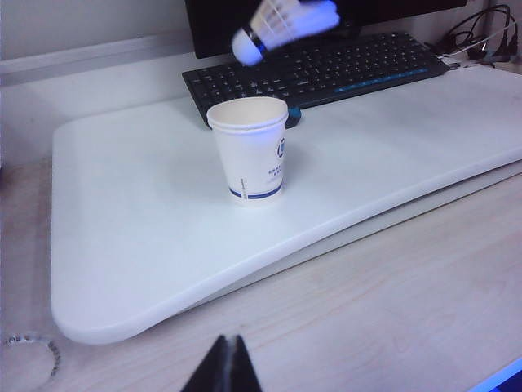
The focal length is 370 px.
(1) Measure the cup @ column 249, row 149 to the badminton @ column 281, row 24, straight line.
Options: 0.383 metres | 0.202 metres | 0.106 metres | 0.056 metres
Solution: 0.106 metres
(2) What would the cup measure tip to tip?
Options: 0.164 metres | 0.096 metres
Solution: 0.096 metres
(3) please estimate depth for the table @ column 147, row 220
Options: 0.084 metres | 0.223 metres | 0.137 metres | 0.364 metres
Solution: 0.364 metres
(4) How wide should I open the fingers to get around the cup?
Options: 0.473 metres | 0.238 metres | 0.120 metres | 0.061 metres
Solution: 0.061 metres
